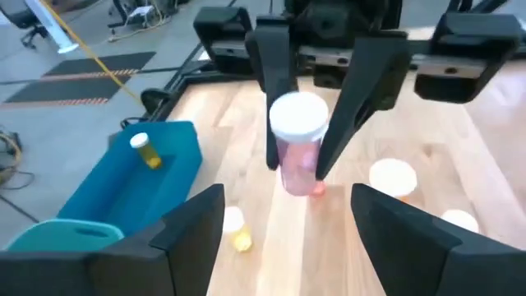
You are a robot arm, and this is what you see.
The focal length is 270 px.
[INFO] the small bottle seen at column 140, row 142 horizontal side vs hand: left
[INFO] fingertip approach offset of the small bottle seen at column 140, row 142 (cm): 28
